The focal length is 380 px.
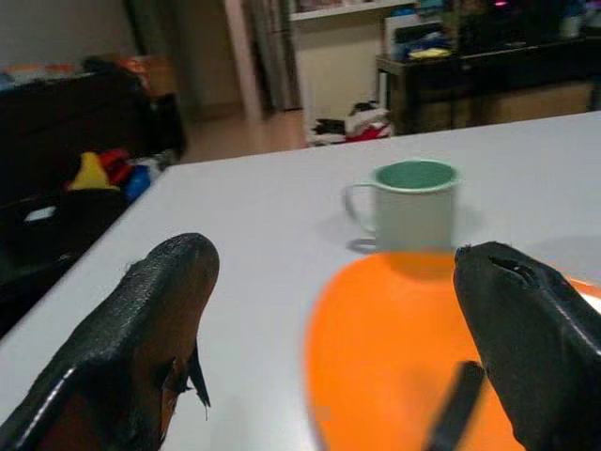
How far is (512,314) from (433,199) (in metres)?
0.265

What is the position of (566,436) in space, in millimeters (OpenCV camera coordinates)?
(44, 36, 66)

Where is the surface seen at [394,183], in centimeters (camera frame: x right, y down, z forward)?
(8.9, -4.3, 39.1)

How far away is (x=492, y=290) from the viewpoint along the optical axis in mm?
82

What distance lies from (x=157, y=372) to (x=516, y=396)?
0.228 feet

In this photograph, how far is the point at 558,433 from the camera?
67mm

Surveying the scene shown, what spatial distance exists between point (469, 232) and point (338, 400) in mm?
247

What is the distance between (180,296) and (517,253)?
0.233ft

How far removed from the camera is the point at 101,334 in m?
0.061

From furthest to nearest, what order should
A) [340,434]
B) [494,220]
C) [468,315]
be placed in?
[494,220] > [340,434] > [468,315]

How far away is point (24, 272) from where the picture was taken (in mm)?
945

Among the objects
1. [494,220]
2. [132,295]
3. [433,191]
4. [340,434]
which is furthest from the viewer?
[494,220]

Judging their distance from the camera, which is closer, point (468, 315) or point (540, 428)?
point (540, 428)

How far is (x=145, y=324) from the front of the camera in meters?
0.063

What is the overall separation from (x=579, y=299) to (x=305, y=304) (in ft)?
0.907

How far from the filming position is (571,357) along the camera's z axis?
0.062 m

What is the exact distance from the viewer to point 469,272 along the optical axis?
94 mm

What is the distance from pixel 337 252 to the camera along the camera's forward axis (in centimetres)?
40.1

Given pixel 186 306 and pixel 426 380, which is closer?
pixel 186 306

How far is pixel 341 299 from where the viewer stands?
0.315m

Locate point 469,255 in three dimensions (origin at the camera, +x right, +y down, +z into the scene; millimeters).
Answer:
(40, 7, 96)

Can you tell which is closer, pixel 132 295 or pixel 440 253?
pixel 132 295

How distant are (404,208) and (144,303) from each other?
0.293 meters
